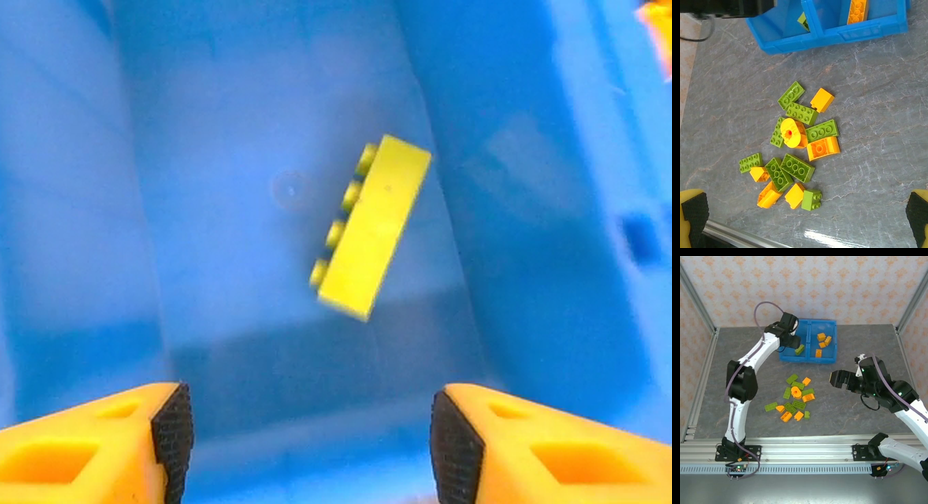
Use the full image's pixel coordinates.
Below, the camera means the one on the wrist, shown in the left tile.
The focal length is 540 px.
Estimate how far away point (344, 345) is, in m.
0.22
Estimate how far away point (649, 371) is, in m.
0.11
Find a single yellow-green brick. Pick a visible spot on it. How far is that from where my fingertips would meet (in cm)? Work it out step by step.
Where the fingertips would meet: at (310, 408), depth ≈ 9.4 cm
Single yellow-green brick: at (368, 226), depth ≈ 19.3 cm
Ahead = object depth - fingertip depth = 19.3 - 9.4 = 9.9 cm
Right of the fingertips ≈ 2.2 cm
Down from the fingertips ≈ -2.9 cm
Straight-line distance = √(ahead² + right² + down²) = √(9.9² + 2.2² + (-2.9)²) = 10.5 cm
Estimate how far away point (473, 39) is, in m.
0.17
